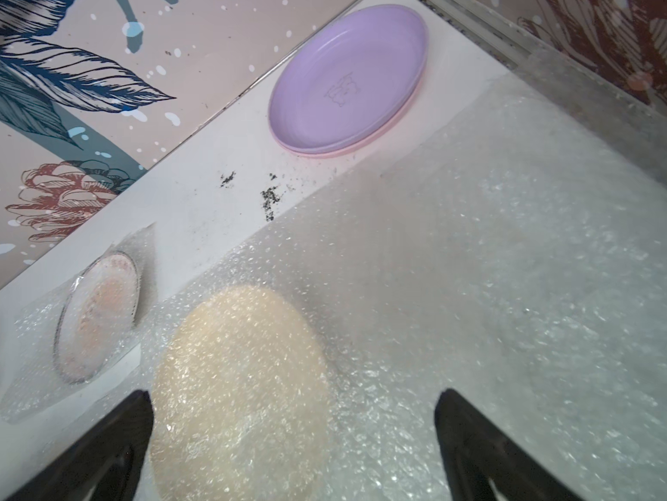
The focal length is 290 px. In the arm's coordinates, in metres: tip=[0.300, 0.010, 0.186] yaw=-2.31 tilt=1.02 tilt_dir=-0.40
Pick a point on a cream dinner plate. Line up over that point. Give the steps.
Cream dinner plate: pixel (240, 395)
Where the gripper would land: (396, 403)
Offset right in the image ≈ -0.150 m
Offset up in the image ≈ 0.004 m
Image right, in the arm's axes = (cos(yaw), sin(yaw)) = (cos(-2.31), sin(-2.31)) = (-0.674, -0.739)
Image up, in the arm's axes = (-sin(yaw), cos(yaw)) = (0.739, -0.674)
Move = offset right × image right + offset up × image up = -0.150 × (-0.674, -0.739) + 0.004 × (0.739, -0.674) = (0.104, 0.108) m
New position = tip + move = (0.300, 0.010) + (0.104, 0.108) = (0.404, 0.118) m
Length of the move = √(0.104² + 0.108²) = 0.150 m
Lined up before the move (within 0.02 m)? 0.150 ≥ 0.02, so no
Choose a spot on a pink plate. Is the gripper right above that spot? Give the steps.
Pink plate: pixel (330, 151)
Where the gripper would land: (396, 403)
Offset right in the image ≈ -0.032 m
Offset up in the image ≈ 0.232 m
Image right, in the arm's axes = (cos(yaw), sin(yaw)) = (cos(-2.31), sin(-2.31)) = (-0.674, -0.739)
Image up, in the arm's axes = (-sin(yaw), cos(yaw)) = (0.739, -0.674)
Move = offset right × image right + offset up × image up = -0.032 × (-0.674, -0.739) + 0.232 × (0.739, -0.674) = (0.193, -0.133) m
New position = tip + move = (0.300, 0.010) + (0.193, -0.133) = (0.493, -0.123) m
Length of the move = √(0.193² + (-0.133)²) = 0.234 m
Lined up (within 0.02 m)? 0.234 ≥ 0.02, so no
